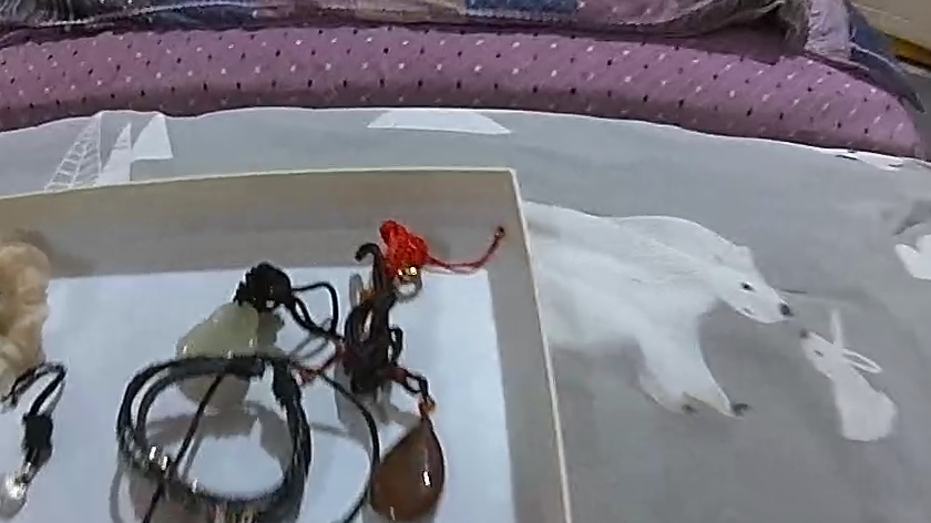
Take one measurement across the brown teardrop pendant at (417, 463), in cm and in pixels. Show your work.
Real size ≈ 3.3 cm
Opposite edges: (388, 520), (435, 432)
Size in the image = √((435 − 388)² + (520 − 432)²) = 100 px
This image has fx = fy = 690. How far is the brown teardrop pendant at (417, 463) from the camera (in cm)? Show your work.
Depth = focal length × real size ÷ size in the image = 690 × 3.3 ÷ 100 = 22.8 cm
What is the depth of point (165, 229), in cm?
28.2
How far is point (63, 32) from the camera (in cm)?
98.9
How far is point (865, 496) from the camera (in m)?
0.205
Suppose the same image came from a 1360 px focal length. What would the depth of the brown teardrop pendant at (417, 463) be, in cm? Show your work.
Depth = focal length × real size ÷ size in the image = 1360 × 3.3 ÷ 100 = 44.9 cm
